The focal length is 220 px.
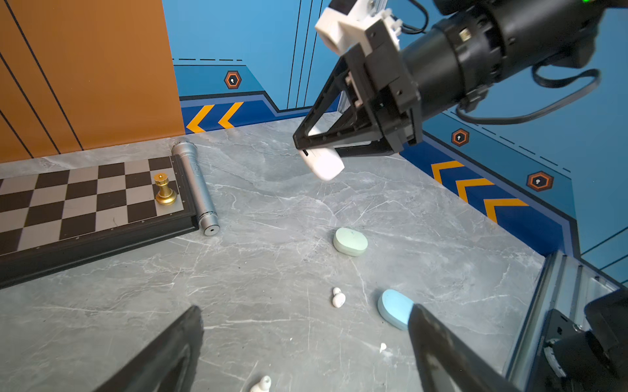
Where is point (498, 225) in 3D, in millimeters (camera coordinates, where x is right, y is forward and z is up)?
(481, 546, -78)

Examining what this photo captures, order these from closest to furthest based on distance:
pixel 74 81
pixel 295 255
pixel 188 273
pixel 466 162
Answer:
1. pixel 188 273
2. pixel 295 255
3. pixel 74 81
4. pixel 466 162

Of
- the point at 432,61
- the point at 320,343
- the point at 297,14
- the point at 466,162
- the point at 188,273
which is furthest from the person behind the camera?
the point at 466,162

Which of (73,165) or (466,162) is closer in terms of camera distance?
(73,165)

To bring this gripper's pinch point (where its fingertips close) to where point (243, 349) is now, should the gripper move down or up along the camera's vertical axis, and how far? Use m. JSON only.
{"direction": "down", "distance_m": 0.130}

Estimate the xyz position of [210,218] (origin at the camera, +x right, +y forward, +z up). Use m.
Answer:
(-0.156, 0.359, -0.041)

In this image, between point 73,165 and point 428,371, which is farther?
point 73,165

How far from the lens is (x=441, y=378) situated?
3.11 inches

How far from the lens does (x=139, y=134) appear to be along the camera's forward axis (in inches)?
20.38

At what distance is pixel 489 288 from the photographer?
40.5 centimetres

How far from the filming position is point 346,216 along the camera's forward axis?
463mm

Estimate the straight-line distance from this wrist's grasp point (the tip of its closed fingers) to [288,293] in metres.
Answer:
0.252

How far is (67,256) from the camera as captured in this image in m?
0.283

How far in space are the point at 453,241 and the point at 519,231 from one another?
256 millimetres

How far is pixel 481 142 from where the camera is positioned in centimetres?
58.5

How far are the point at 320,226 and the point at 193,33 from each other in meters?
0.467

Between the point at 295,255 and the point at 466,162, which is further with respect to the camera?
the point at 466,162

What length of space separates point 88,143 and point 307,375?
1.942 feet

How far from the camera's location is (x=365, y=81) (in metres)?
0.159

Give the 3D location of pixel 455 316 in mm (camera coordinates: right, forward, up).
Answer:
(242, 355, -189)

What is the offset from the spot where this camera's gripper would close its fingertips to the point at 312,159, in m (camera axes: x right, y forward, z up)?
(0.007, 0.113, 0.079)

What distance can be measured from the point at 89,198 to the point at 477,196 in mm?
865

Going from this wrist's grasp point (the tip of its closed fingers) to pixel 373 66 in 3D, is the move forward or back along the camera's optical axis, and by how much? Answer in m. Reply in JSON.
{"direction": "forward", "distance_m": 0.056}

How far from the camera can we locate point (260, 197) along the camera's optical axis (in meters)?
0.453

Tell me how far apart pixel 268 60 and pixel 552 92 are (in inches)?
26.03

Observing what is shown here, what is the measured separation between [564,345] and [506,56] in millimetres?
425

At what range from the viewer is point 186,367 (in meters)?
0.081
